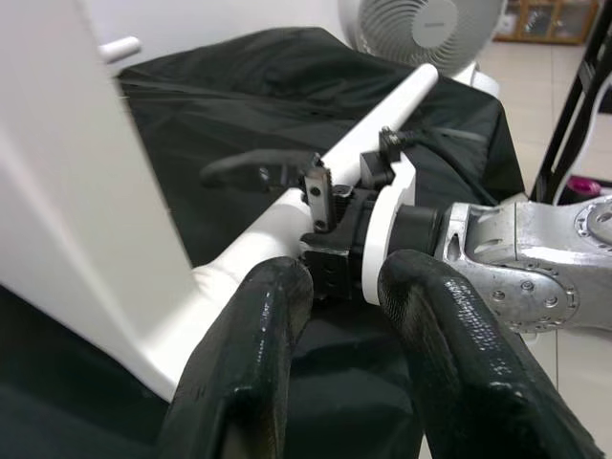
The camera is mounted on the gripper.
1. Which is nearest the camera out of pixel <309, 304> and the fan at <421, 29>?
pixel <309, 304>
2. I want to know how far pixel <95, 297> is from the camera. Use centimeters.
about 14.9 centimeters
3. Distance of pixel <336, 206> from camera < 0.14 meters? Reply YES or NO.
NO
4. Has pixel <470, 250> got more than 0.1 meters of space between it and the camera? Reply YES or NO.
YES
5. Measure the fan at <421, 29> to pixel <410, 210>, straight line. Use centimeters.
about 52.5 centimeters
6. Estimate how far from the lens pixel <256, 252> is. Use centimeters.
about 20.7 centimeters
